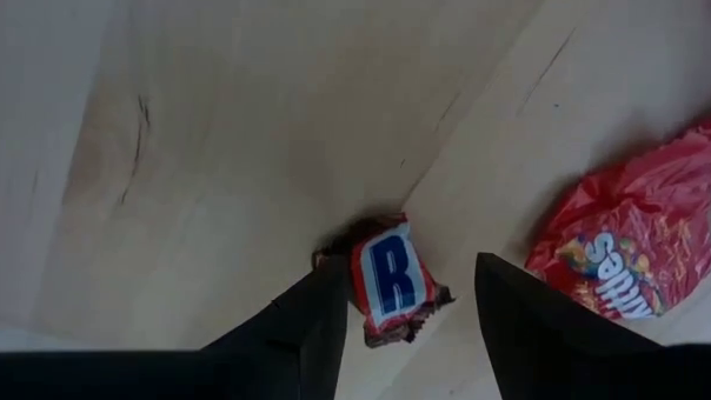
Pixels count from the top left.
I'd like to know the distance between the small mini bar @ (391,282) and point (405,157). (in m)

about 0.039 m

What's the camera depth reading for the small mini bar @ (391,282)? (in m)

about 0.120 m

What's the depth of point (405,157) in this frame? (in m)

about 0.118 m

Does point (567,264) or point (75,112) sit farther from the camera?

point (567,264)

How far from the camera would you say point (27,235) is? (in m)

about 0.115 m

